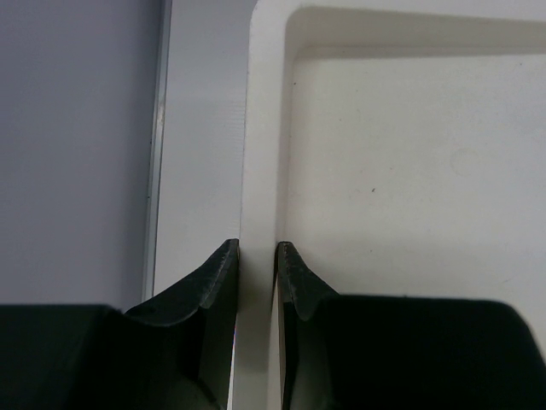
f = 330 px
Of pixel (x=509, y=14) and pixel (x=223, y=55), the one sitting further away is pixel (x=223, y=55).
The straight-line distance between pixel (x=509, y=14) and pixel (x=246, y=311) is 15.8 centimetres.
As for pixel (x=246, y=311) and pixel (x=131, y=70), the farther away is pixel (x=131, y=70).
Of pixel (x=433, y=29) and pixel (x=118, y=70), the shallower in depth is pixel (x=433, y=29).
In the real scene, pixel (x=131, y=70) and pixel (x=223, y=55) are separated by 11.4 centimetres, point to point.
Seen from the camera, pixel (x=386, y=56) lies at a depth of 15.4 centimetres.
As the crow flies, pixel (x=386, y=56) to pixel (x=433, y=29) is 2.1 centimetres.
